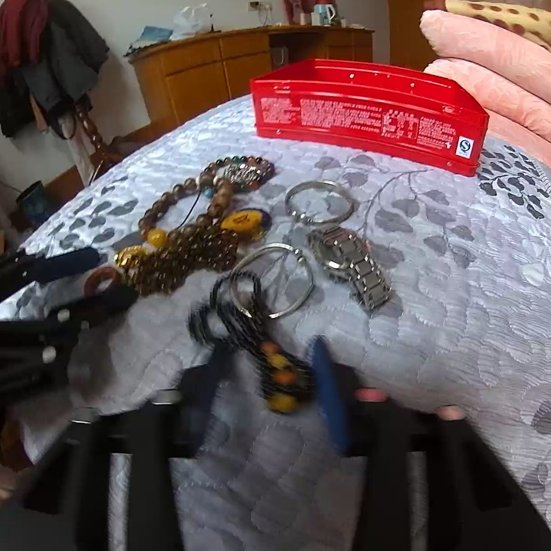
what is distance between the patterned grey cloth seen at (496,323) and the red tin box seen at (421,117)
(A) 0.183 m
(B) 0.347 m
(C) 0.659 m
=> (A)
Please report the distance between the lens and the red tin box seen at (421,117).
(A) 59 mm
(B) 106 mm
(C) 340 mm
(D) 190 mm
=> (D)
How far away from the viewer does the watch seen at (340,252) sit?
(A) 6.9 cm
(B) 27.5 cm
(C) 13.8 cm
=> (C)
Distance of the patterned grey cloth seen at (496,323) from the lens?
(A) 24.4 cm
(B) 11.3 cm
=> (B)
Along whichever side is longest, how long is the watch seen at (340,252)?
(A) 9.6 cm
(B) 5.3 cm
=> (B)
